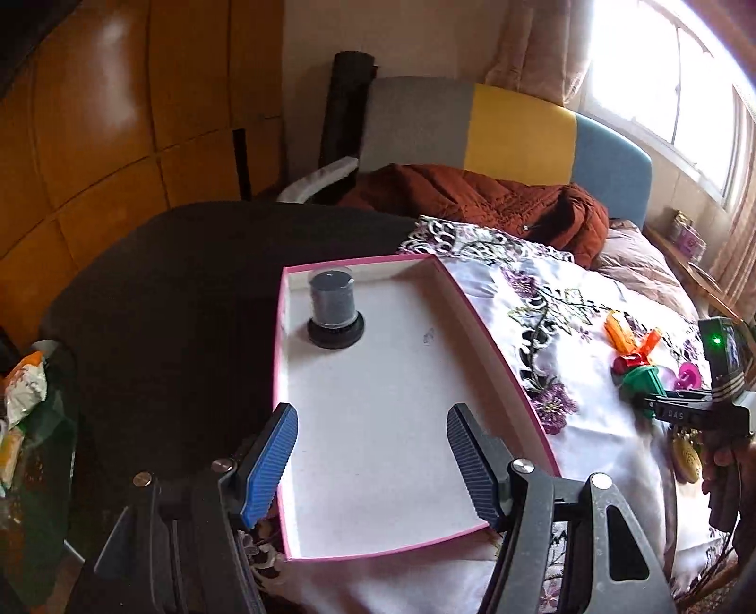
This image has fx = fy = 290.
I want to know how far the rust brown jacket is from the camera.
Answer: 581 millimetres
